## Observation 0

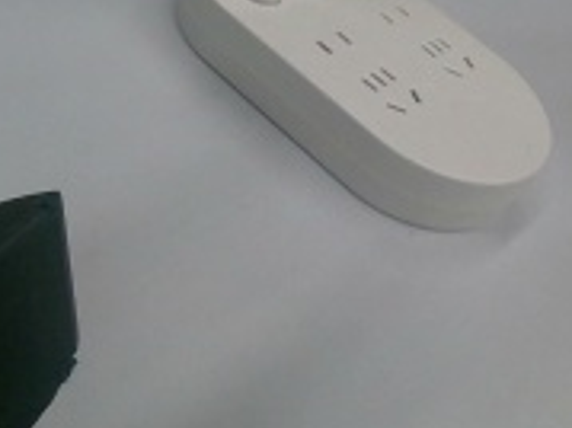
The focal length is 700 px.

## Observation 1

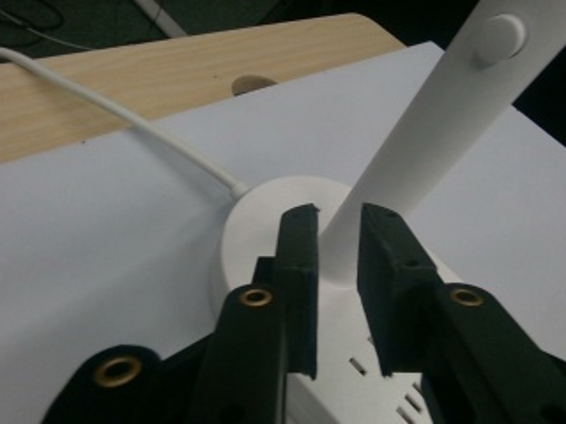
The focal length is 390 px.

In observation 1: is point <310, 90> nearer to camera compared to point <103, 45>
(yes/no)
yes

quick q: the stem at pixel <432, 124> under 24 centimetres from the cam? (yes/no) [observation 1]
yes

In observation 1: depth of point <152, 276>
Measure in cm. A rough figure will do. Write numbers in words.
seventeen centimetres

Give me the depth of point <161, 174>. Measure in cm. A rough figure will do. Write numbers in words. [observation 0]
twenty-five centimetres

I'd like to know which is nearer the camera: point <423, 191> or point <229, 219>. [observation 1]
point <423, 191>

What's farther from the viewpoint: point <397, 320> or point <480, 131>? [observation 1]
point <480, 131>

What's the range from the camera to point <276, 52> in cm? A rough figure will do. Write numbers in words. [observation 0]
twenty-six centimetres

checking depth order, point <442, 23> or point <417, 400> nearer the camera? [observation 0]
point <417, 400>

